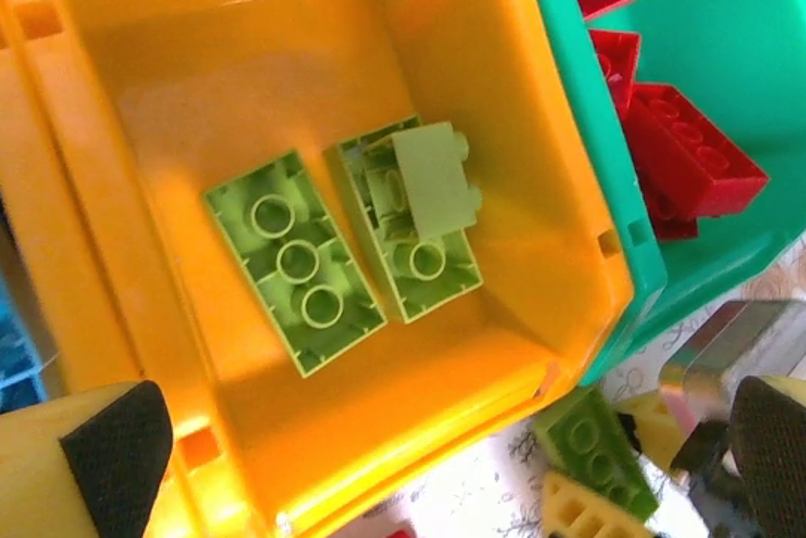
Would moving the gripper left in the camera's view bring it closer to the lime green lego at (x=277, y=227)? yes
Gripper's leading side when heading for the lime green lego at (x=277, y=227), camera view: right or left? left
